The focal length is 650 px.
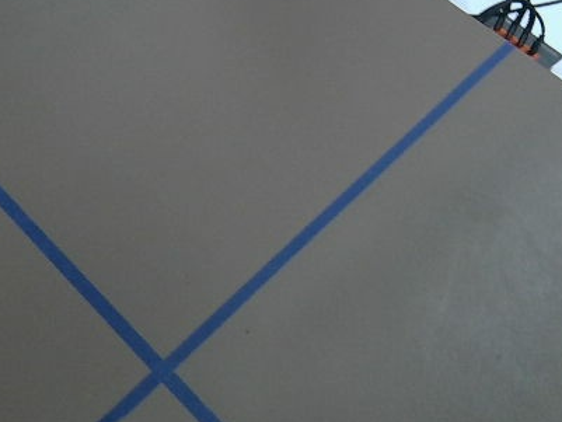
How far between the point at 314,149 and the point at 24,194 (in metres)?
0.219

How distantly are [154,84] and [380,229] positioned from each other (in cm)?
21.9

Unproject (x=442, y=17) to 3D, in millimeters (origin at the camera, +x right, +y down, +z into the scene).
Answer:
(146, -176, 575)

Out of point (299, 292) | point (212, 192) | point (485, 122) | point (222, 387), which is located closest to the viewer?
point (222, 387)

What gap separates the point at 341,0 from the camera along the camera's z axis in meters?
0.580

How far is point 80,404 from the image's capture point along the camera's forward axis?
42.4 centimetres

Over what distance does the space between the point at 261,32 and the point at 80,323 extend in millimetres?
282

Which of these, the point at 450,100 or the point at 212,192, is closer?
the point at 212,192

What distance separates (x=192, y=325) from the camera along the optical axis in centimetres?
44.8

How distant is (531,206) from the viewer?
0.493 metres

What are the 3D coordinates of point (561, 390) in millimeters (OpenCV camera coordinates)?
(189, 121, 434)

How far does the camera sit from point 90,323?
0.448 meters

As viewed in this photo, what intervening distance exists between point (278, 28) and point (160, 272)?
0.791 feet

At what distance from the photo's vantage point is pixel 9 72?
0.536 meters

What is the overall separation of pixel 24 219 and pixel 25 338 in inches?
3.47

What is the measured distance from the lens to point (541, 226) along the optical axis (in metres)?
0.487

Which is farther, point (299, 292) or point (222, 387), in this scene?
point (299, 292)

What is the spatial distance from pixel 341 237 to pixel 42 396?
0.225 metres

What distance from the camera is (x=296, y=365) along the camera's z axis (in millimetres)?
438

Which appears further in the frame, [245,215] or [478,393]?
[245,215]

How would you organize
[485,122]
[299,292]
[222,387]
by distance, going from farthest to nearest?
[485,122] → [299,292] → [222,387]

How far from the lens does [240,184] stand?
1.627 ft

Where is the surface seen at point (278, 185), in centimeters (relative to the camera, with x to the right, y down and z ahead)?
(-0.2, -1.9, 49.6)
